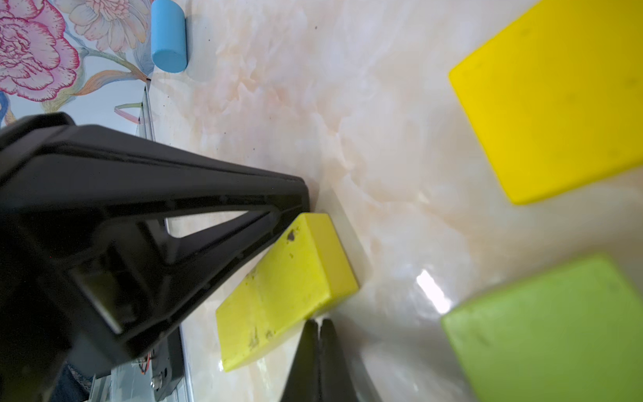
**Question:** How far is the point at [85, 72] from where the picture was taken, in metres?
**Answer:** 0.382 meters

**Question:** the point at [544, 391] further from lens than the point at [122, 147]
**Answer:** no

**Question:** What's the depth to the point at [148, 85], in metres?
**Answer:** 0.408 meters

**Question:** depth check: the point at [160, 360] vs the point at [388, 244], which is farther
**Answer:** the point at [160, 360]

